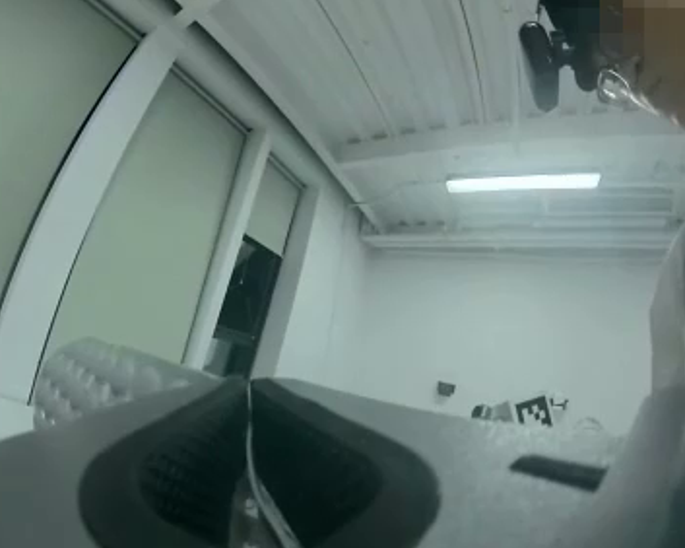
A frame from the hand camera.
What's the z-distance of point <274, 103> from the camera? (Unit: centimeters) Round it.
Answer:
Somewhere near 199 cm.
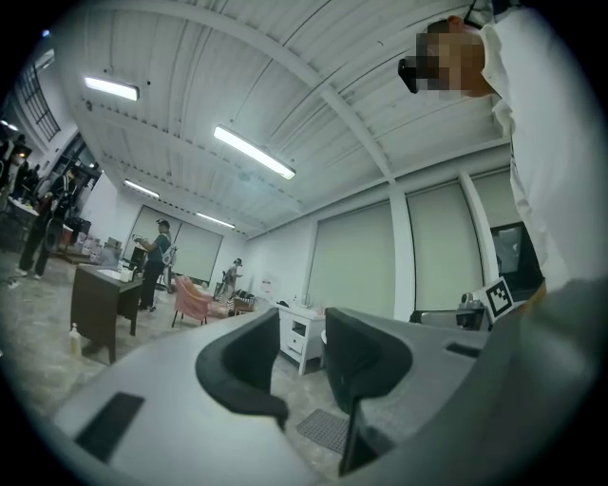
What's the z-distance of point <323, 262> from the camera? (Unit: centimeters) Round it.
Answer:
Somewhere near 271 cm.
